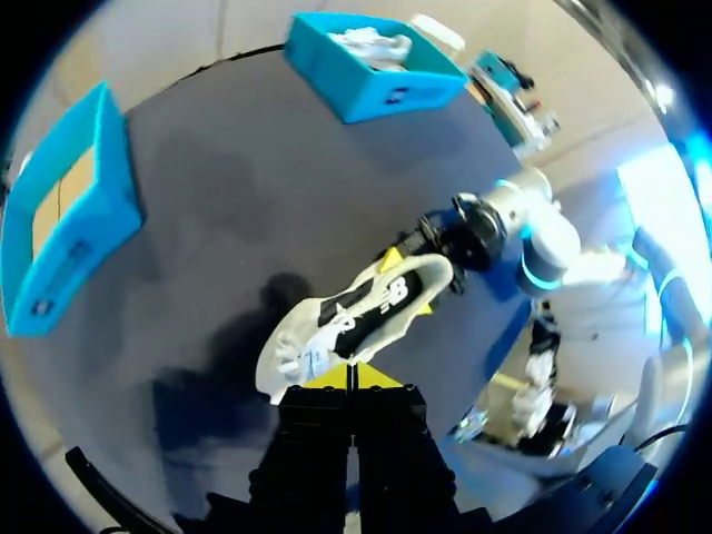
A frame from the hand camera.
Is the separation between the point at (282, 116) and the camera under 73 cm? Yes.
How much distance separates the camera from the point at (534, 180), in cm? 31.7 cm.
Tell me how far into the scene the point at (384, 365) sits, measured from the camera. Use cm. 35.7 cm.
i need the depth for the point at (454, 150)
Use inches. 20.1 in.
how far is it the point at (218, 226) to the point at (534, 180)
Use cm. 54.4 cm.
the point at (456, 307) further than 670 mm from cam No.
